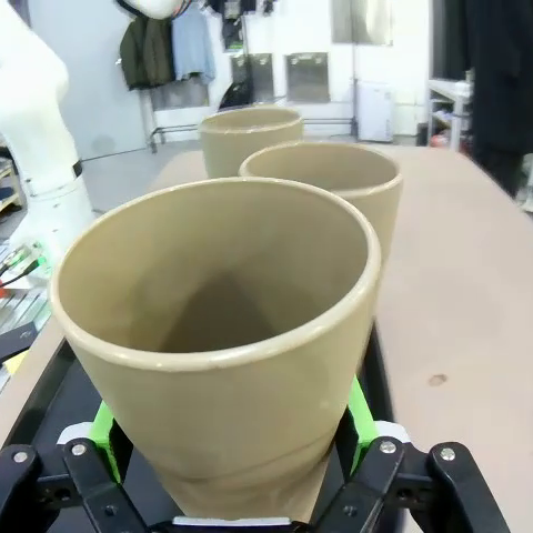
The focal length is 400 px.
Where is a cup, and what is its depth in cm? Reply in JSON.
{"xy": [235, 133], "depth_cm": 27.4}
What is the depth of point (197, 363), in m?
0.066
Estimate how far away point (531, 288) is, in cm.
33.6
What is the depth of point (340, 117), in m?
3.708
